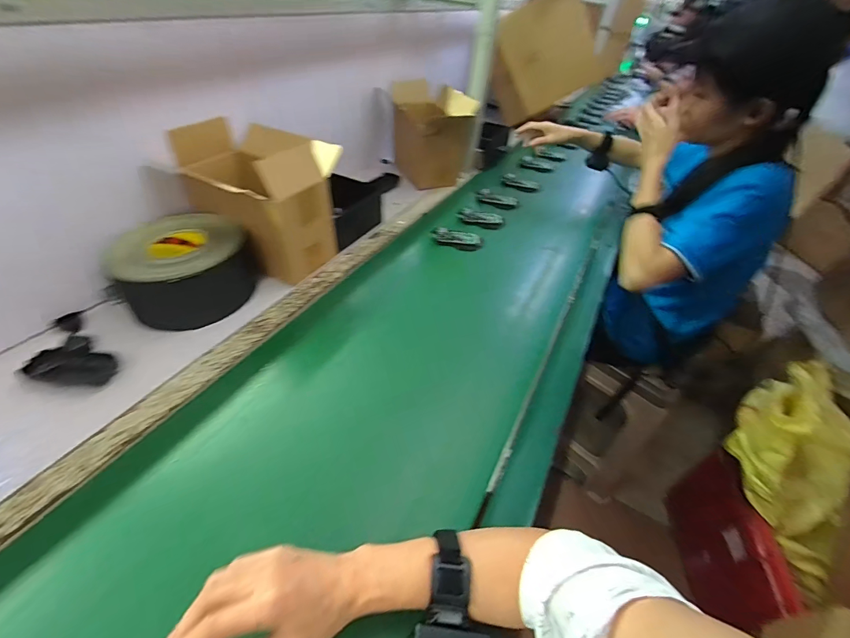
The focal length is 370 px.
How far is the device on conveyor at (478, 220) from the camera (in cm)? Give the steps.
Edge pixels: (457, 213), (504, 223)
Physical size: about 12.5 cm
Apparent size = sqrt((504 - 457)^2 + (223 - 213)^2) = 48 px
Depth = focal length * physical size / apparent size = 370 * 12.5 / 48 = 96.4 cm
